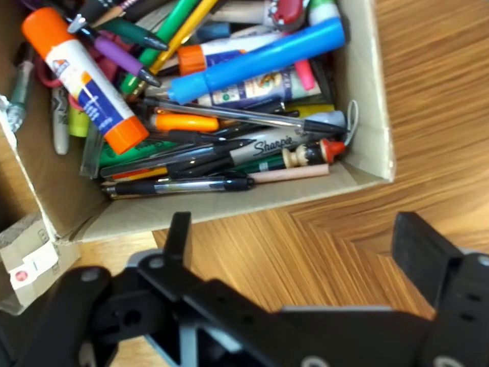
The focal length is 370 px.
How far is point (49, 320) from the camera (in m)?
0.09
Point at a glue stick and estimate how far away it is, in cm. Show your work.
Position in the image: (58, 46)
Opposite edges: (68, 90), (98, 68)
Size in the image = sqrt((98 - 68)^2 + (90 - 68)^2) = 37 px
True size ≈ 2.5 cm
Distance = focal length * true size / size in the image = 370 * 2.5 / 37 = 25.0 cm
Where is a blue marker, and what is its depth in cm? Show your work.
Position in the image: (319, 38)
Opposite edges: (169, 97), (342, 29)
Size in the image = sqrt((342 - 169)^2 + (97 - 29)^2) = 186 px
True size ≈ 12.0 cm
Distance = focal length * true size / size in the image = 370 * 12.0 / 186 = 23.9 cm
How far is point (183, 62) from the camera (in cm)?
26.2
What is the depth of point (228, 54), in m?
0.26
